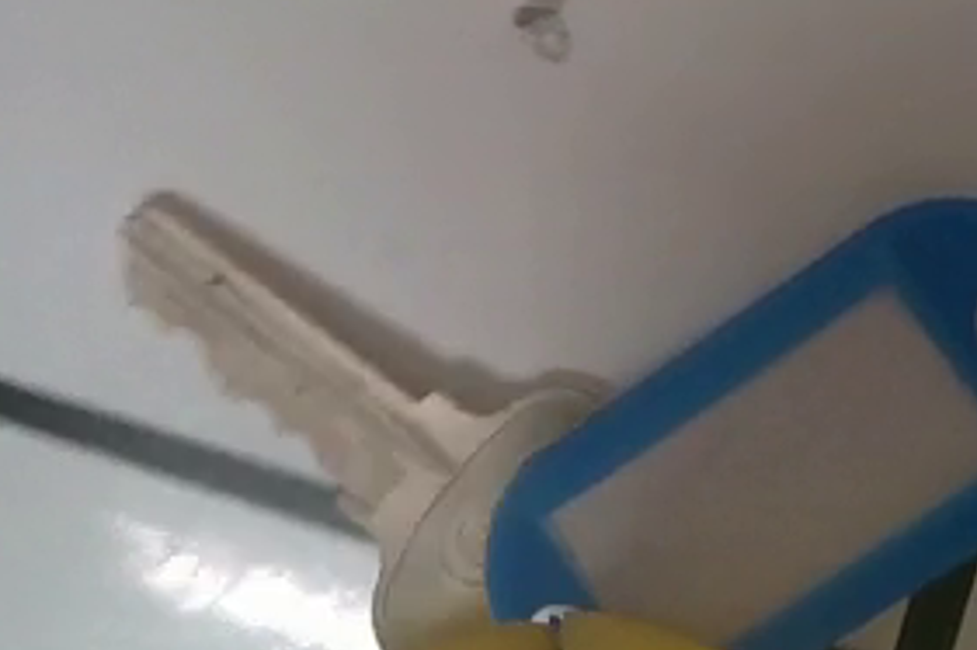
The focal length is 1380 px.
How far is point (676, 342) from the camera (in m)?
0.102
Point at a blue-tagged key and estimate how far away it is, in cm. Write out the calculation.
Pixel: (846, 443)
Opposite edges: (721, 328), (902, 600)
Size in pixels = sqrt((902 - 721)**2 + (600 - 328)**2) = 327 px
Physical size ~ 2.3 cm
Depth = focal length * physical size / size in pixels = 1380 * 2.3 / 327 = 9.7 cm
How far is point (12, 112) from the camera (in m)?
0.113
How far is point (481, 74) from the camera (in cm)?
10.2
